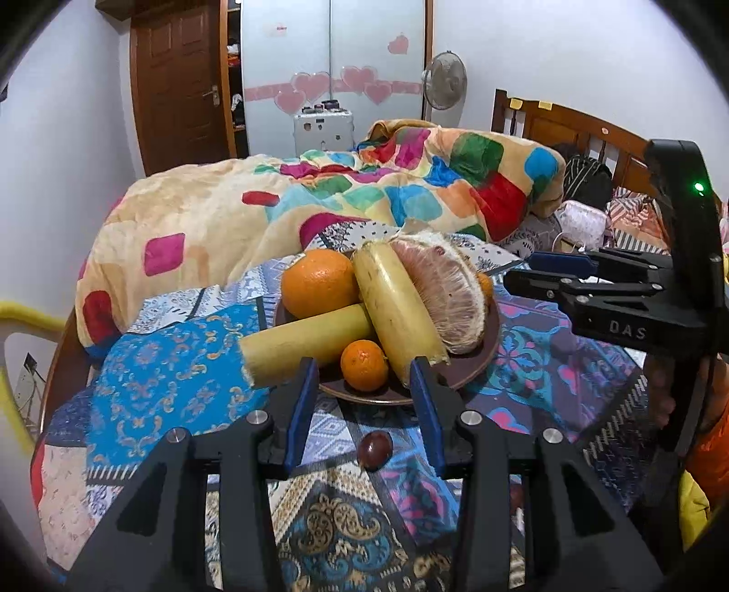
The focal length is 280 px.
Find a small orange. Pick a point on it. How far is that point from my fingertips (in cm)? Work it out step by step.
Where the fingertips would meet: pixel (365, 366), depth ~ 13.1 cm
Small orange: pixel (363, 362), depth ~ 16.5 cm
Ahead = object depth - fingertip depth = 16.5 - 13.1 = 3.4 cm
Right of the fingertips ~ -0.1 cm
Down from the fingertips ~ 0.7 cm
Distance = sqrt(ahead**2 + right**2 + down**2) = sqrt(3.4**2 + (-0.1)**2 + 0.7**2) = 3.5 cm
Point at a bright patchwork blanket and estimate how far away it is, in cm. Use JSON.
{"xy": [186, 227], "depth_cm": 45.0}
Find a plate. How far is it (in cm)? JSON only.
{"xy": [464, 369], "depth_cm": 18.4}
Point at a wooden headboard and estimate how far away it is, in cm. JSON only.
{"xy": [547, 124], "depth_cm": 101.4}
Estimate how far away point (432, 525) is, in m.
0.115
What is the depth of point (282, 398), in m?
0.092
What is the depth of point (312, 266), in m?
0.217
